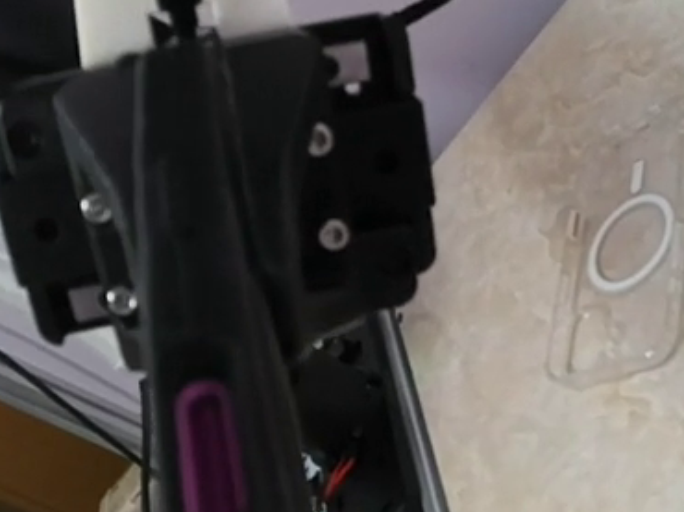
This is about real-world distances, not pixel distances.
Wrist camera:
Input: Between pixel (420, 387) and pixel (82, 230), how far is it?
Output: 377 mm
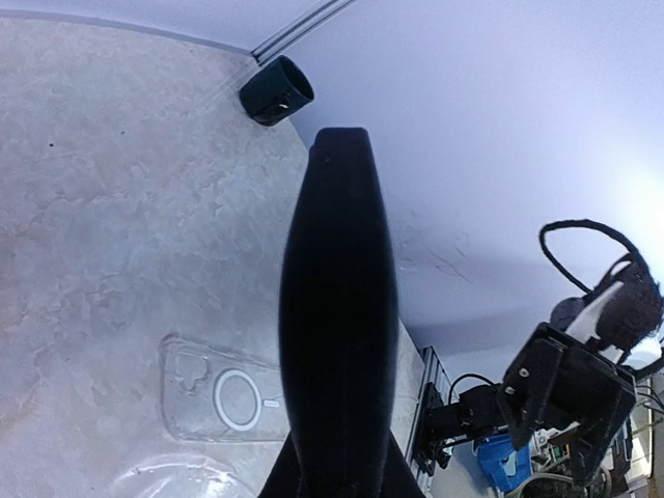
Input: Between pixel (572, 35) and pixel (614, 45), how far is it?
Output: 92 mm
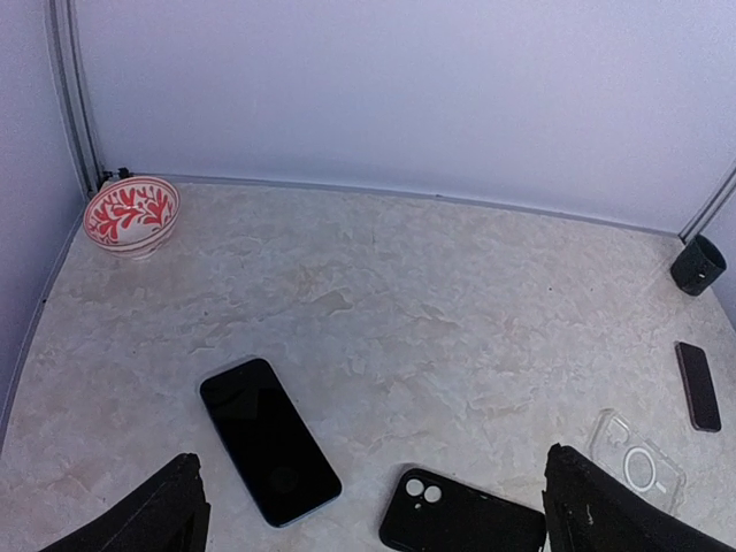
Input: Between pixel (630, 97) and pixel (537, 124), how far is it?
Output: 171 mm
